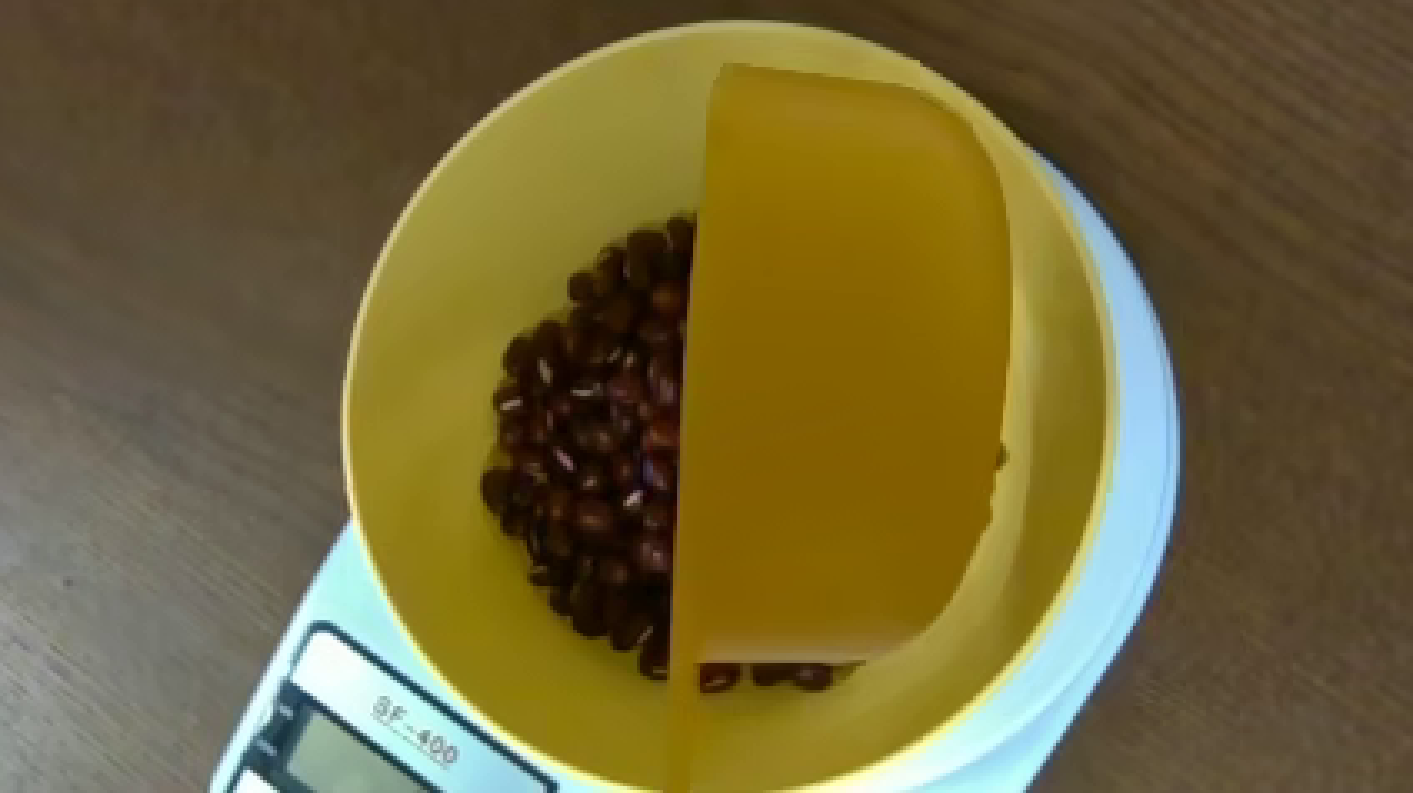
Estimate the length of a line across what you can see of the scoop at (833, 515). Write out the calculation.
Actual size ≈ 2.9 cm
Edges: (681, 505), (984, 525)
Size in pixels = √((984 - 681)² + (525 - 505)²) = 304 px
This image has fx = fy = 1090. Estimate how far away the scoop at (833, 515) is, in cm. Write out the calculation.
Depth = focal length × actual size / size in pixels = 1090 × 2.9 / 304 = 10.4 cm
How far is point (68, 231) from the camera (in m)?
0.287
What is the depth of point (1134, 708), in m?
0.229
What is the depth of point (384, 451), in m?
0.181
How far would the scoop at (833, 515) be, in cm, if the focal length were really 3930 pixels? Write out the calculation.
Depth = focal length × actual size / size in pixels = 3930 × 2.9 / 304 = 37.5 cm
